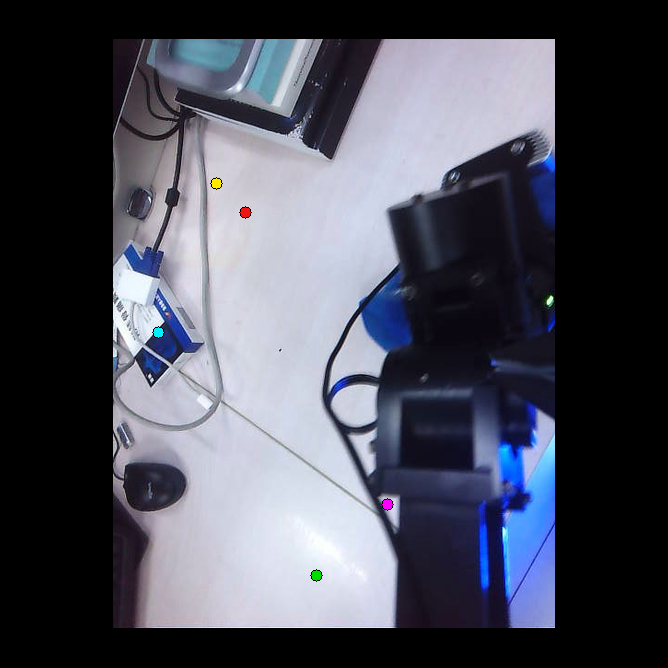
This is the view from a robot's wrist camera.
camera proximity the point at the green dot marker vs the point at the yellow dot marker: the point at the green dot marker
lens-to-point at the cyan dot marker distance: 56 cm
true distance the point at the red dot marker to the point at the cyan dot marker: 20 cm
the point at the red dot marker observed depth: 53 cm
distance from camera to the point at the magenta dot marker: 43 cm
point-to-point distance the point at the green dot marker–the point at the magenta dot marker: 12 cm
